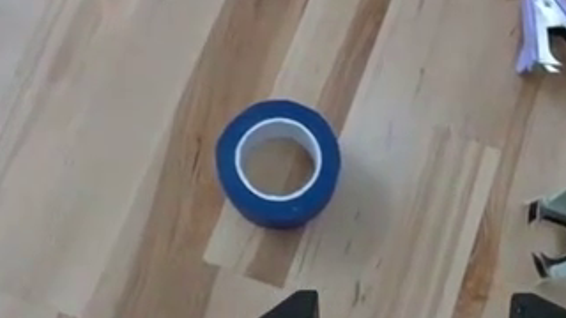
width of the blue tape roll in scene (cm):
6.0
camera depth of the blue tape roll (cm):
28.6
